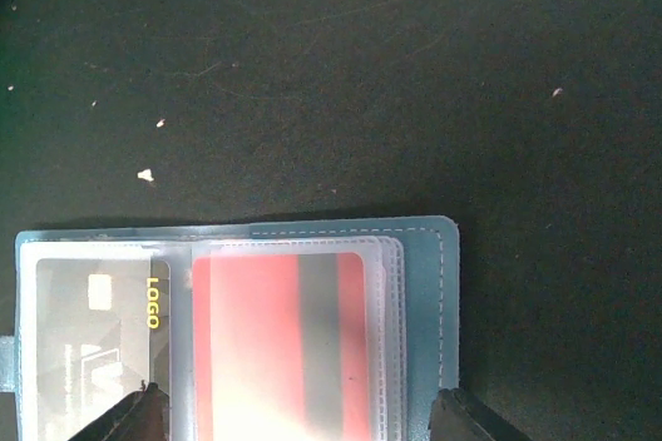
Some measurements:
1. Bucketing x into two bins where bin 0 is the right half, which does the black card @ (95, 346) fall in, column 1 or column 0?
column 1
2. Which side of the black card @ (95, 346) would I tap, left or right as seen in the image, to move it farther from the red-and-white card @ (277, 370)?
right
